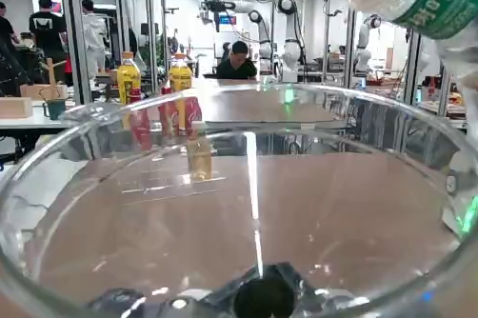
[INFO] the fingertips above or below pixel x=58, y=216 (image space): Below.
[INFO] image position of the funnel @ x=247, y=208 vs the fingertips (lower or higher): Higher.
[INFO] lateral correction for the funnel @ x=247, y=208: Left.
